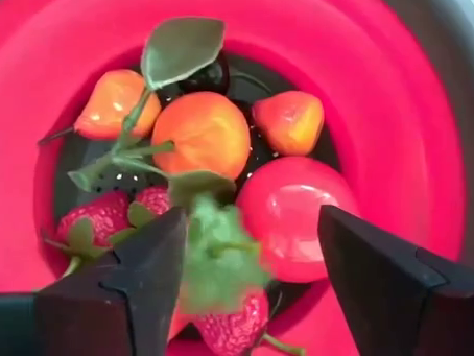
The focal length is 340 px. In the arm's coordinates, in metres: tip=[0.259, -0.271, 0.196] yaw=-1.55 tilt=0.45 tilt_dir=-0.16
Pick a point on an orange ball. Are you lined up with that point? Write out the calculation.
Orange ball: pixel (205, 134)
Spot straight below the gripper: (247, 218)
Offset right in the image ≈ -0.017 m
Offset up in the image ≈ 0.033 m
Image right, in the arm's axes = (cos(yaw), sin(yaw)) = (cos(-1.55), sin(-1.55)) = (0.021, -1.000)
Image up, in the arm's axes = (-sin(yaw), cos(yaw)) = (1.000, 0.021)
Move = offset right * image right + offset up * image up = -0.017 * (0.021, -1.000) + 0.033 * (1.000, 0.021) = (0.033, 0.018) m
Target = tip + move = (0.259, -0.271) + (0.033, 0.018) = (0.292, -0.253) m
Distance to move = sqrt(0.033^2 + 0.018^2) = 0.038 m
Lined up (within 0.02 m)? 0.038 >= 0.02, so no
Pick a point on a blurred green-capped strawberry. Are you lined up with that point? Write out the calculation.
Blurred green-capped strawberry: pixel (229, 292)
Spot straight below the gripper: (247, 218)
Offset right in the image ≈ -0.008 m
Offset up in the image ≈ -0.028 m
Image right, in the arm's axes = (cos(yaw), sin(yaw)) = (cos(-1.55), sin(-1.55)) = (0.021, -1.000)
Image up, in the arm's axes = (-sin(yaw), cos(yaw)) = (1.000, 0.021)
Move = offset right * image right + offset up * image up = -0.008 * (0.021, -1.000) + (-0.028) * (1.000, 0.021) = (-0.028, 0.007) m
Target = tip + move = (0.259, -0.271) + (-0.028, 0.007) = (0.231, -0.264) m
Distance to move = sqrt((-0.028)^2 + 0.007^2) = 0.029 m
Lined up (within 0.02 m)? 0.029 >= 0.02, so no
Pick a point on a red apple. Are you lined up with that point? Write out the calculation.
Red apple: pixel (287, 212)
Spot straight below the gripper: (247, 218)
Offset right in the image ≈ 0.016 m
Offset up in the image ≈ 0.003 m
Image right, in the arm's axes = (cos(yaw), sin(yaw)) = (cos(-1.55), sin(-1.55)) = (0.021, -1.000)
Image up, in the arm's axes = (-sin(yaw), cos(yaw)) = (1.000, 0.021)
Move = offset right * image right + offset up * image up = 0.016 * (0.021, -1.000) + 0.003 * (1.000, 0.021) = (0.003, -0.016) m
Target = tip + move = (0.259, -0.271) + (0.003, -0.016) = (0.262, -0.287) m
Distance to move = sqrt(0.003^2 + (-0.016)^2) = 0.016 m
Lined up (within 0.02 m)? 0.016 < 0.02, so yes
